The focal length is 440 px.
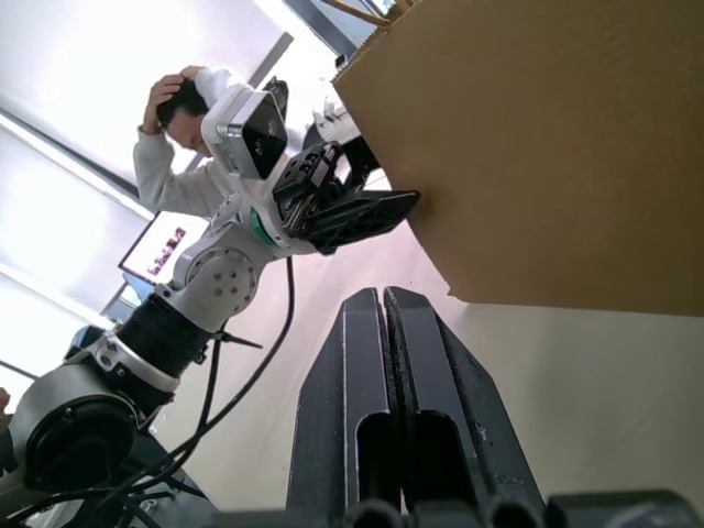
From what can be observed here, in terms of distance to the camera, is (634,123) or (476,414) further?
(634,123)

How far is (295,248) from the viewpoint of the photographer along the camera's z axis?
0.926ft

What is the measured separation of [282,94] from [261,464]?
0.266 meters

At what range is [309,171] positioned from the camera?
0.266 meters

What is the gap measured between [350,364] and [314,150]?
226mm

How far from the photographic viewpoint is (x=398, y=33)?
0.556 ft

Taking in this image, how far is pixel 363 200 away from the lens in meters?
0.247

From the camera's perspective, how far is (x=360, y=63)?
7.75 inches

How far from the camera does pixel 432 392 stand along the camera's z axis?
0.213ft

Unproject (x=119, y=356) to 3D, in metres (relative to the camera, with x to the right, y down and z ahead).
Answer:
(-0.149, 0.060, 0.283)

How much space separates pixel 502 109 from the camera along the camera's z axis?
16.3 centimetres

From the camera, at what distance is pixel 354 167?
0.288 metres

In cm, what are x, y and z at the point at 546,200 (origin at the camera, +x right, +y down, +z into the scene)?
(8.4, -2.7, 18.1)

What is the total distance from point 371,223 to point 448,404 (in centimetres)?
19.3

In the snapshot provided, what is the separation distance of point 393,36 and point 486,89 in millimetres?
44

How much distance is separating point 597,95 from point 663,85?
1.8 centimetres

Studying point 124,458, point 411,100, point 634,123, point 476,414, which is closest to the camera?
point 476,414

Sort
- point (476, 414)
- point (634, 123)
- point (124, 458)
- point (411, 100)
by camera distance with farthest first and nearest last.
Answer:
point (124, 458), point (411, 100), point (634, 123), point (476, 414)

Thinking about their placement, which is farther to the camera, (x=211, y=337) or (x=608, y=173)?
(x=211, y=337)

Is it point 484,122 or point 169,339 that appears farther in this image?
point 169,339

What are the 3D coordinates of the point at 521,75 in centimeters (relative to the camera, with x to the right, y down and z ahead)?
(6.0, -6.5, 14.8)

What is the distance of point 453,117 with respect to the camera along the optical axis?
18.1 centimetres
